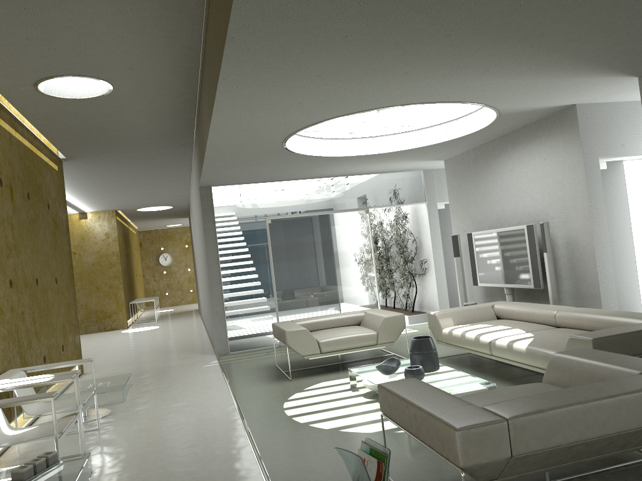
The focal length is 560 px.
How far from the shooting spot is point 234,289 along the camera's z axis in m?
8.96

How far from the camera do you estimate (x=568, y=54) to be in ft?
14.0

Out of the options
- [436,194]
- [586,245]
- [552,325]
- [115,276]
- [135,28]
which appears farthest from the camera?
[115,276]

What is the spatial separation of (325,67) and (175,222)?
18.0 meters

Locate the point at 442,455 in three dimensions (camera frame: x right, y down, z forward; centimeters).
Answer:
(55, 98, 253)

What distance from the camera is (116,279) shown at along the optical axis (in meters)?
15.3

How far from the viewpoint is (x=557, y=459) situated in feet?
8.47

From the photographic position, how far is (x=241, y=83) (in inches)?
161

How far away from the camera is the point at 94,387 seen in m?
5.19

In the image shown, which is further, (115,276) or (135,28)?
(115,276)

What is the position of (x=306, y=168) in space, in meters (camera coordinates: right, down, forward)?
(-0.21, -1.07, 8.32)

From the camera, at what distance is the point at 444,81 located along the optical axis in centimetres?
463

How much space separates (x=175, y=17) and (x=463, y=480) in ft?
12.2

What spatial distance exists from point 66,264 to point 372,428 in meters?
5.73

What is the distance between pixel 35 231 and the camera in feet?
21.6

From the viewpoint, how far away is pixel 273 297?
9.11m

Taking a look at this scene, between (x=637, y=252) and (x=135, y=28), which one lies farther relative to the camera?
(x=637, y=252)

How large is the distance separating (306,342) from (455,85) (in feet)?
10.7

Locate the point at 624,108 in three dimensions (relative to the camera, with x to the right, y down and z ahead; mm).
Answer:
(3366, -1463, 6162)

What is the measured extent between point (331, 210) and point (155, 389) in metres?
4.18

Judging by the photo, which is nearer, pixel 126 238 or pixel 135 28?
pixel 135 28

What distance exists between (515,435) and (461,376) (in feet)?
8.05

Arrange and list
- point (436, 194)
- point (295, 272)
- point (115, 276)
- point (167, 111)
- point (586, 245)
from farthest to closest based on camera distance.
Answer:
point (115, 276), point (436, 194), point (295, 272), point (167, 111), point (586, 245)
